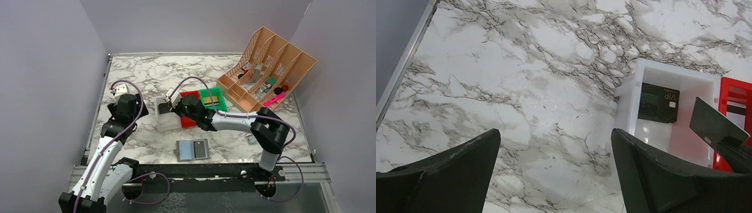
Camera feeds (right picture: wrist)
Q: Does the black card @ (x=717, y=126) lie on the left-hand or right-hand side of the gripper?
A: Right.
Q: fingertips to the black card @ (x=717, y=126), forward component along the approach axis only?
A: Approx. 2.6 cm.
